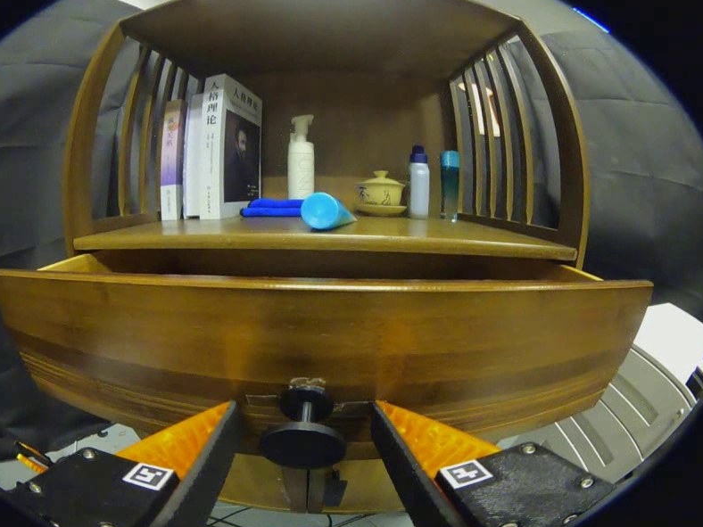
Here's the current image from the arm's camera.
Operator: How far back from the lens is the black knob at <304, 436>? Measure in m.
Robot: roughly 0.096 meters
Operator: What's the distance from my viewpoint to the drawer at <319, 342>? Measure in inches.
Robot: roughly 4.9 inches
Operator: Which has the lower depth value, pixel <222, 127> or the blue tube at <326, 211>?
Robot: the blue tube at <326, 211>
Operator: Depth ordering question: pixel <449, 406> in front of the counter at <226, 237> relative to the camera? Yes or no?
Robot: yes
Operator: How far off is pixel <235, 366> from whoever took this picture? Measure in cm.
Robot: roughly 12.5 centimeters
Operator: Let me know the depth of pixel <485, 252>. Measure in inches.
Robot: roughly 9.4 inches
